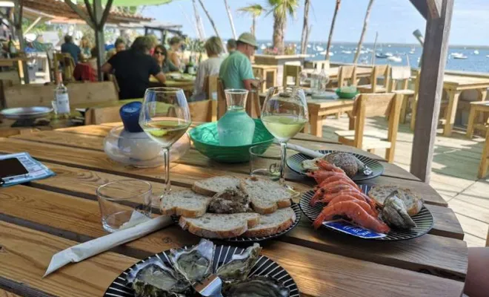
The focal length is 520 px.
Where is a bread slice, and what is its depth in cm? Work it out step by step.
Position in the image: (220, 224)
Edges: (181, 226), (258, 222)
Span in the image = √((258 − 181)² + (226 − 222)²) = 77 px
Actual span ≈ 11.5 cm
Depth = focal length × actual span / span in the image = 520 × 11.5 / 77 = 77.7 cm
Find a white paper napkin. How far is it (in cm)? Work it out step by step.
Position in the image: (105, 243)
Edges: (43, 276), (170, 218)
Span in the image = √((170 − 43)² + (276 − 218)²) = 140 px
Actual span ≈ 19.8 cm
Depth = focal length × actual span / span in the image = 520 × 19.8 / 140 = 73.5 cm
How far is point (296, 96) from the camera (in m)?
0.929
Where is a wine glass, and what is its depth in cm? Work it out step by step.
Position in the image: (165, 119)
Edges: (164, 87), (167, 193)
Span in the image = √((167 − 164)² + (193 − 87)²) = 106 px
Actual span ≈ 17.6 cm
Depth = focal length × actual span / span in the image = 520 × 17.6 / 106 = 86.3 cm
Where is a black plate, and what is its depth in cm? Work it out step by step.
Position in the image: (392, 235)
Edges: (298, 204), (430, 229)
Span in the image = √((430 − 298)² + (229 − 204)²) = 134 px
Actual span ≈ 21.2 cm
Depth = focal length × actual span / span in the image = 520 × 21.2 / 134 = 82.3 cm
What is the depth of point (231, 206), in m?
0.811
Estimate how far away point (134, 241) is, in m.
0.777
